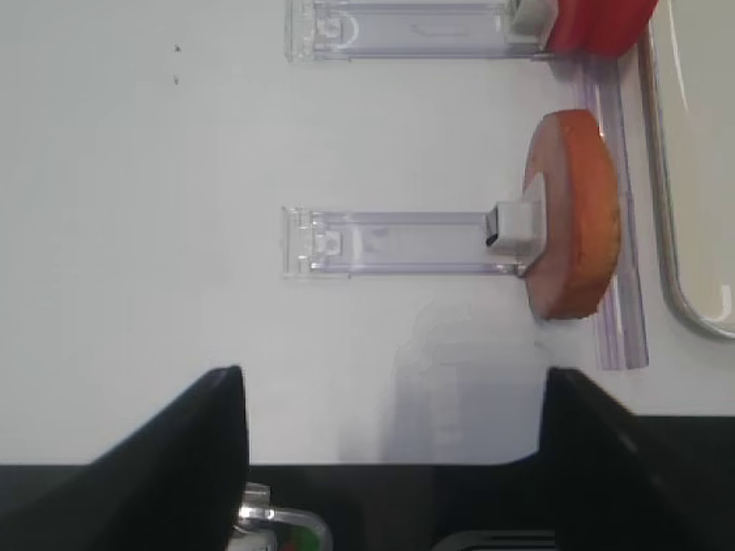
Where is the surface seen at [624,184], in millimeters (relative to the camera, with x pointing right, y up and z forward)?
(141, 50, 344)

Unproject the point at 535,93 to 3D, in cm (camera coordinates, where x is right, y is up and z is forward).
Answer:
(9.6, 10.3, 35.7)

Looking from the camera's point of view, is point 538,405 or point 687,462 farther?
point 538,405

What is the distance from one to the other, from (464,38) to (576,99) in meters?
0.073

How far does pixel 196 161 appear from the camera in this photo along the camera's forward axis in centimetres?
35.2

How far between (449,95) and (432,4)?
58mm

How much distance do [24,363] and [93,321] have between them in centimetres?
3.8

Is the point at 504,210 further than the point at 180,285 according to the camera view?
No

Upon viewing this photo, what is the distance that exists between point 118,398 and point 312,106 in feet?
0.604

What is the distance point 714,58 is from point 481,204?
0.531 ft

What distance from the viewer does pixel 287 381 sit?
32.7 cm

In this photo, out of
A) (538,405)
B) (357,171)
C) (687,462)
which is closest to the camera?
(687,462)

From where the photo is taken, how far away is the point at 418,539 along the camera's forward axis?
0.312m

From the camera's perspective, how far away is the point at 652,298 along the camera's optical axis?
0.333 meters

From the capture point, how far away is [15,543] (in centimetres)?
6.9

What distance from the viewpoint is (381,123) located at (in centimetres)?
35.5

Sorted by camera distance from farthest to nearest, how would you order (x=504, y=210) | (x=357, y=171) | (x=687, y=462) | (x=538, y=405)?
(x=357, y=171) > (x=538, y=405) > (x=504, y=210) > (x=687, y=462)

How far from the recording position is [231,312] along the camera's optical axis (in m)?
0.335

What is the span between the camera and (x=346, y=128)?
1.162 feet

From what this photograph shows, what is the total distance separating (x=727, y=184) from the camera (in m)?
0.344

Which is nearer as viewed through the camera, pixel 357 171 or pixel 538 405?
pixel 538 405

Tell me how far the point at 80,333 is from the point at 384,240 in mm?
163

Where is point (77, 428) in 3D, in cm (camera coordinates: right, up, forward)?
(-14.2, -7.5, 32.7)
